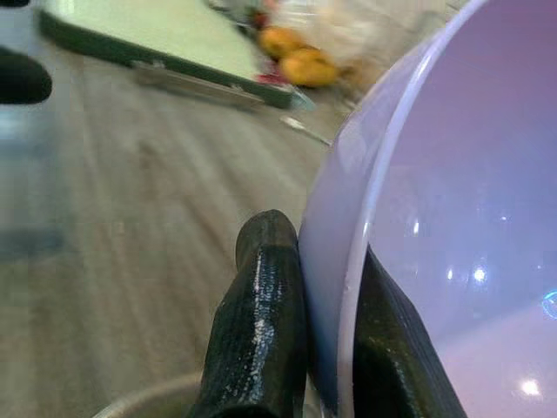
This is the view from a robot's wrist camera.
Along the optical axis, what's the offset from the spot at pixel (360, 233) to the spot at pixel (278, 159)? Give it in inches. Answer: Something like 10.8 inches.
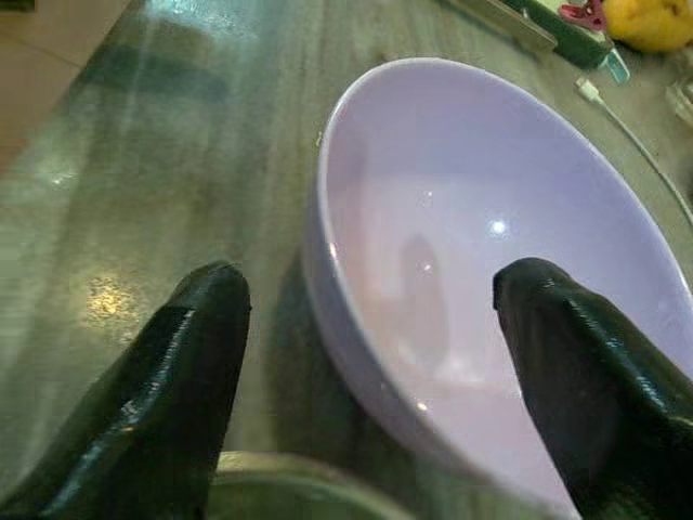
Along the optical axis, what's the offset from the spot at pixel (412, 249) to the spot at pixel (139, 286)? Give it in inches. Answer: Something like -1.9 inches.
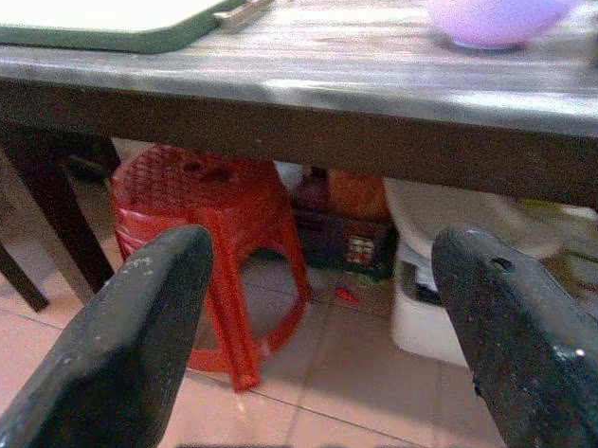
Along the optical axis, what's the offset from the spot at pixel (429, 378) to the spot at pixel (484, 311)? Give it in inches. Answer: Something like -31.2 inches.
